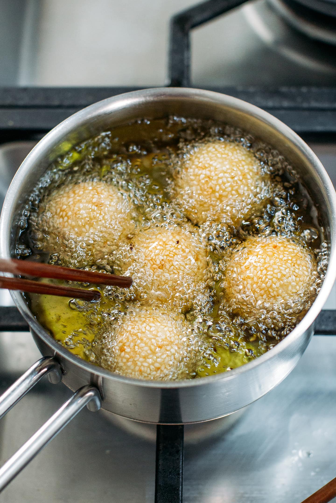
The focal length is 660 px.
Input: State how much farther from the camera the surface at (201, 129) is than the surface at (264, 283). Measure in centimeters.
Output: Approximately 5.7 centimetres
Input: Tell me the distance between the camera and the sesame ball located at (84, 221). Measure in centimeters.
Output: Approximately 33.4 centimetres
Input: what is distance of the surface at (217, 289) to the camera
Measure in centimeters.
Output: Approximately 33.3 centimetres
